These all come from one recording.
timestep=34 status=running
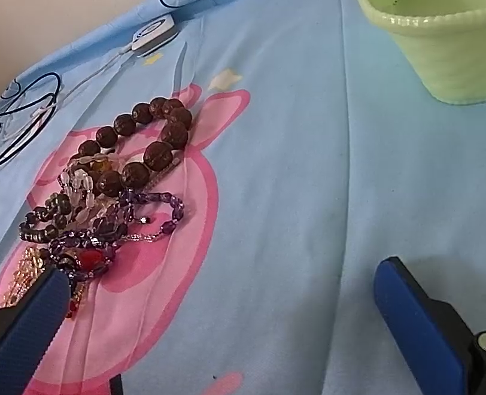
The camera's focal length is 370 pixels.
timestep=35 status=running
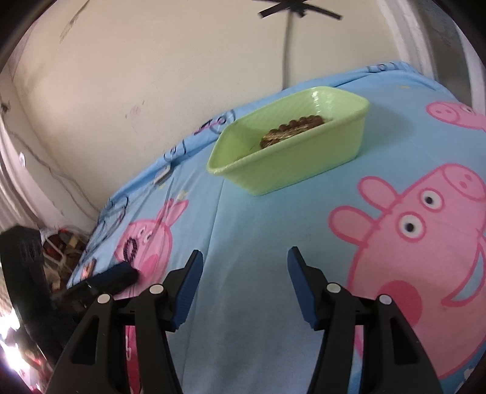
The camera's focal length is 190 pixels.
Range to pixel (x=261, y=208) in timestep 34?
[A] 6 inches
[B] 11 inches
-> A
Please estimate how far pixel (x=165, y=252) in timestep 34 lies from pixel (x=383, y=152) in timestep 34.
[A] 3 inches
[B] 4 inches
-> B
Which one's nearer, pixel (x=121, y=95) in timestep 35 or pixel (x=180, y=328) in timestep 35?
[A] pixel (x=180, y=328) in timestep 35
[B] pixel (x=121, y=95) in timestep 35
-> A
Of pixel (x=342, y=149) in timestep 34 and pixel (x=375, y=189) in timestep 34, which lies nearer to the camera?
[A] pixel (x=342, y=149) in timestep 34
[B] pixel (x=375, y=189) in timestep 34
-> B
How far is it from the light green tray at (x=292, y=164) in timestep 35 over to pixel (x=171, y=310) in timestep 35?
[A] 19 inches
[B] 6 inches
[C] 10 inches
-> B
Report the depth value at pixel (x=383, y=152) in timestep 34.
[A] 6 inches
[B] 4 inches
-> A
